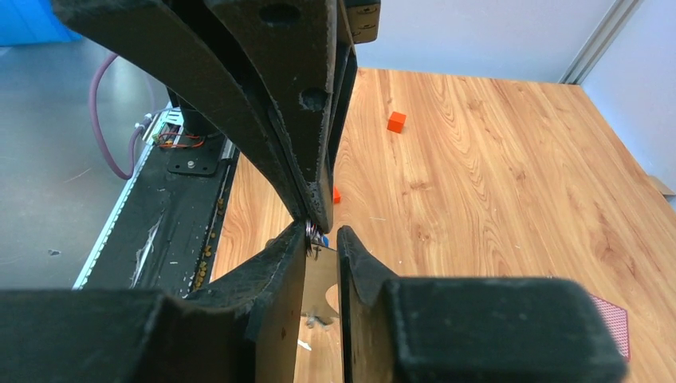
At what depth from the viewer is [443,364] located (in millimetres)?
29

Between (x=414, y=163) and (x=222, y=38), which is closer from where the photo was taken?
(x=222, y=38)

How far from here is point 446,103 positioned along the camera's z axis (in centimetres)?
67.8

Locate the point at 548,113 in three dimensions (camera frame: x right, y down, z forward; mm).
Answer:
(435, -154, 689)

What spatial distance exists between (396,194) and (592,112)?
0.51 meters

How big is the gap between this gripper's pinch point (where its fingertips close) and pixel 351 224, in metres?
0.33

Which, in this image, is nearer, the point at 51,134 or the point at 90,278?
the point at 90,278

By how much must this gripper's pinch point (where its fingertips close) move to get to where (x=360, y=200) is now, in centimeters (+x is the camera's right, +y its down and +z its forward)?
(4.5, -0.2, 35.7)

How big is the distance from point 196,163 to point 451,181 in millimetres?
397

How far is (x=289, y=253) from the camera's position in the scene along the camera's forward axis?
10.8 centimetres

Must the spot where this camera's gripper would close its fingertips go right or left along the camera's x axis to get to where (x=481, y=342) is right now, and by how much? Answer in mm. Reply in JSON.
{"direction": "right", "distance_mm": 19}

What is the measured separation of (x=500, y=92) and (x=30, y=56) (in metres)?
0.94

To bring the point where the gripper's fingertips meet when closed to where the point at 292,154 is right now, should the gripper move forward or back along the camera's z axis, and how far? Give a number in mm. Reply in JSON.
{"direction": "back", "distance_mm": 36}

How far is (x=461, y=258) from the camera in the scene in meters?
0.46

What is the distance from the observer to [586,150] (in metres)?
0.63

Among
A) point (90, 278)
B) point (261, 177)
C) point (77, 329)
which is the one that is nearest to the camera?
point (77, 329)

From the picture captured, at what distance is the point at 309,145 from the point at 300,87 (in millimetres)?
25

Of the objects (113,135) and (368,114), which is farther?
(368,114)

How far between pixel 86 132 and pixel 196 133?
174mm

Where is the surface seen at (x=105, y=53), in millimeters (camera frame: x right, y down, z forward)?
(-458, -273, 676)

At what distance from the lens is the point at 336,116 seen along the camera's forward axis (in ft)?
0.49

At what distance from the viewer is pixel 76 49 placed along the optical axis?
26.60 inches

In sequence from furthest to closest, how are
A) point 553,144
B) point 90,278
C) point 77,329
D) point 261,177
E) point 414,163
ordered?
point 553,144 > point 414,163 > point 261,177 > point 90,278 > point 77,329

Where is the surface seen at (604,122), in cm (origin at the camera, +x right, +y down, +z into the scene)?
(55.0, -13.7, 68.9)

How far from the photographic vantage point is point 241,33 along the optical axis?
69 millimetres

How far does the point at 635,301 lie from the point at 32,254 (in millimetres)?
761

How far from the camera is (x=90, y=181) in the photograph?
18.87 inches
